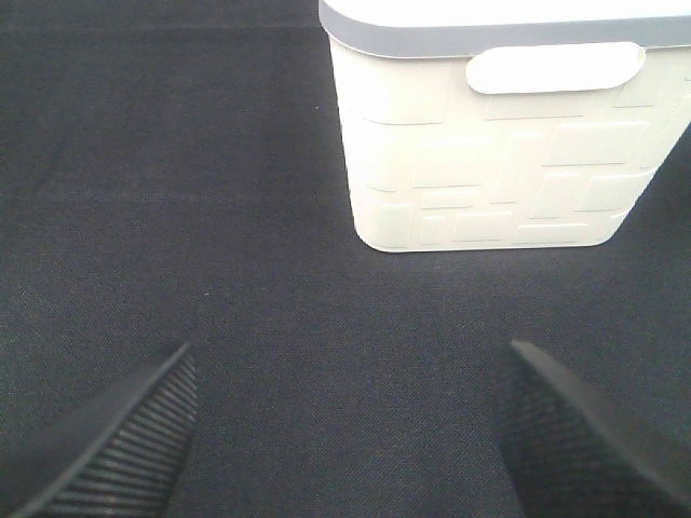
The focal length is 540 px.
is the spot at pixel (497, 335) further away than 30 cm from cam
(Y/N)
Y.

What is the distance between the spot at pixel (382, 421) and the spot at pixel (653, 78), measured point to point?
26.8 cm.

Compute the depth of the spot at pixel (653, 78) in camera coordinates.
32.0 cm.

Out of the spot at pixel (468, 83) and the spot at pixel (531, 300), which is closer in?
The spot at pixel (468, 83).

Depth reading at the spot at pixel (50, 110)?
56.2 cm.

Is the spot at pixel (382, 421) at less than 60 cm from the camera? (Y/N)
Y.

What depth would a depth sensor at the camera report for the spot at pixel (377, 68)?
31.8 cm.

